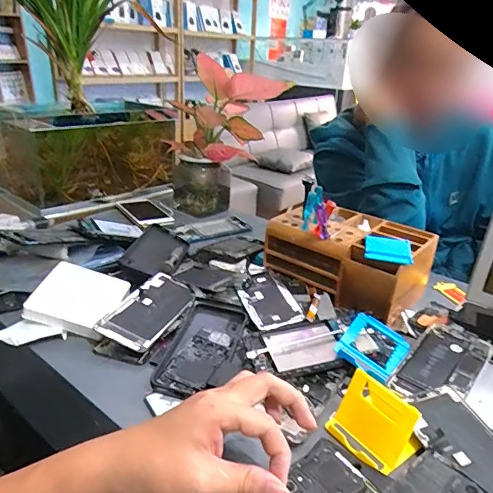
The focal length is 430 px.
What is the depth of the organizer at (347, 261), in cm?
65.1
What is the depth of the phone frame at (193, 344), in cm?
51.1
